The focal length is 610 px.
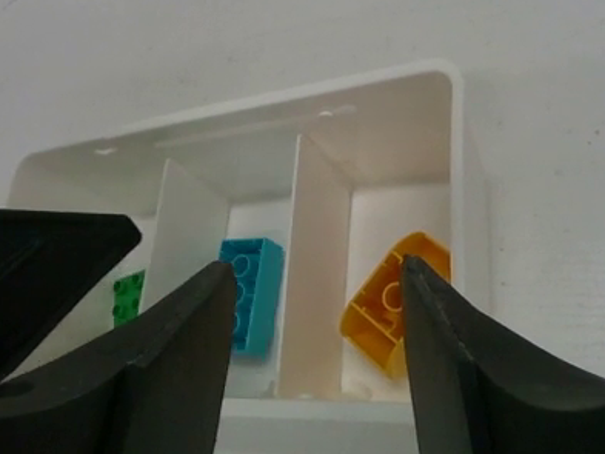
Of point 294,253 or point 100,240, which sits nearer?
point 100,240

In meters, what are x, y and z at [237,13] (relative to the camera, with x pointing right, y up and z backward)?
(-0.049, 0.164, -0.460)

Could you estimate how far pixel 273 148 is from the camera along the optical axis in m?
0.32

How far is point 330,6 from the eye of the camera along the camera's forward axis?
414mm

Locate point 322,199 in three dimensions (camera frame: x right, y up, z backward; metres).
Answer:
(0.011, 0.015, -0.315)

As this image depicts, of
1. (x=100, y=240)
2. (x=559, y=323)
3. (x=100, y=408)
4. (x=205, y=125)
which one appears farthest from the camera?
(x=205, y=125)

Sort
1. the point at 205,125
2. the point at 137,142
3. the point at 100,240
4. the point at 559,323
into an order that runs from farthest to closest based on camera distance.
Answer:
the point at 137,142
the point at 205,125
the point at 559,323
the point at 100,240

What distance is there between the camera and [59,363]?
90 mm

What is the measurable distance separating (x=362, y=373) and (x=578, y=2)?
234 mm

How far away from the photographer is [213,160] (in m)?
0.34

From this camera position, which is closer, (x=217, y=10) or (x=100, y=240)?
(x=100, y=240)

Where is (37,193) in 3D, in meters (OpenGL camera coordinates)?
(-0.161, 0.021, -0.378)

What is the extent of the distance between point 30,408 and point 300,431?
0.913 ft

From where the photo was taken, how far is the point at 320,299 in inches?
12.01

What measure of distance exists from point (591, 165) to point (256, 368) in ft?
0.68

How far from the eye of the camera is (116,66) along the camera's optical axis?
1.685 feet

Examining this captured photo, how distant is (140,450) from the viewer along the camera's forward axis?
0.08m

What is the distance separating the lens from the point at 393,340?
0.27 m

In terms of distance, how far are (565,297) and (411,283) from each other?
0.18 metres

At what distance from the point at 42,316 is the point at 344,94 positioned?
0.490 ft

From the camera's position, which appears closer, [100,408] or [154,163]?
[100,408]

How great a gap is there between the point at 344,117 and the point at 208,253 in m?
0.13

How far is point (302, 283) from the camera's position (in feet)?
0.95
